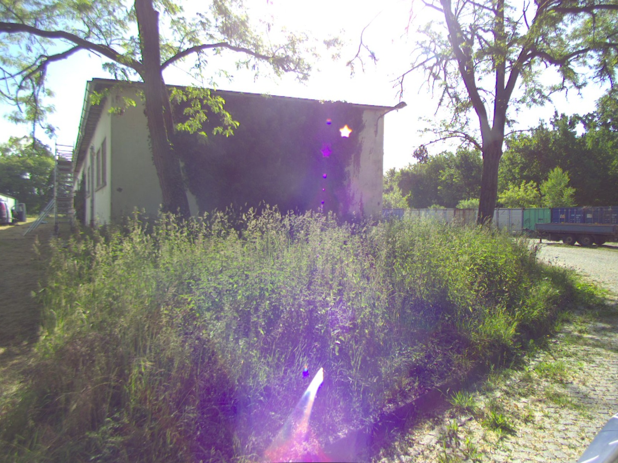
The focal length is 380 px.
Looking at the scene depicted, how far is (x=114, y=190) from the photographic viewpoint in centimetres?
1034

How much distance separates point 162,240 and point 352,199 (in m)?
10.1

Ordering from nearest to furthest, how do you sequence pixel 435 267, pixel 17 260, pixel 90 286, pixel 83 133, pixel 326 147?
pixel 90 286 < pixel 435 267 < pixel 17 260 < pixel 326 147 < pixel 83 133

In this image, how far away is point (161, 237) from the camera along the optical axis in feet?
20.2

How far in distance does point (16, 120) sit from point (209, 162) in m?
4.88

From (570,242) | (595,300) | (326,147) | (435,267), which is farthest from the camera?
(570,242)

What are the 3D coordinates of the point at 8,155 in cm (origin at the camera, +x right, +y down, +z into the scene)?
(-834, -203, 1082)

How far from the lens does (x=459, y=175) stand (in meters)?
59.2

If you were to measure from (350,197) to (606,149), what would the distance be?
167 feet

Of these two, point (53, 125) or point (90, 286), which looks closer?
point (90, 286)

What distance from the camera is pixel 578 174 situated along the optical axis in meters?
45.6

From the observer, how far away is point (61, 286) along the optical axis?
4086mm

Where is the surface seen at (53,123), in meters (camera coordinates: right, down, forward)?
(-6.99, -2.85, 10.60)

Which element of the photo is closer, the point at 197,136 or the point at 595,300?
the point at 595,300

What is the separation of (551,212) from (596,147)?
2258 centimetres

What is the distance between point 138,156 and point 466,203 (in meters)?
43.6

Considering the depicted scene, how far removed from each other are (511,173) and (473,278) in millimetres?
54985

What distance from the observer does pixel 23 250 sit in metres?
13.1

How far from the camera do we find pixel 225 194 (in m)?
11.9

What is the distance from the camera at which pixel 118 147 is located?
33.9 feet

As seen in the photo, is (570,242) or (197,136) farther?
(570,242)

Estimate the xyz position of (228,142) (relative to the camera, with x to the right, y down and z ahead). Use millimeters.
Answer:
(-2469, -2625, 11837)

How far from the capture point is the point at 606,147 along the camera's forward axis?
158 feet
